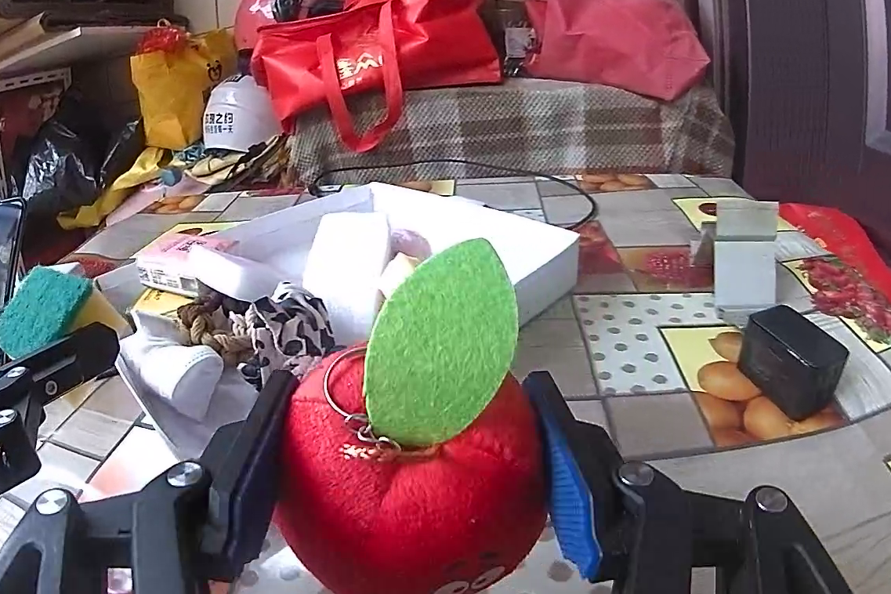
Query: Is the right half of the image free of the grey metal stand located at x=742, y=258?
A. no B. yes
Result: A
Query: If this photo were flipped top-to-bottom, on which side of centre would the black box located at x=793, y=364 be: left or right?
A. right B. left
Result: A
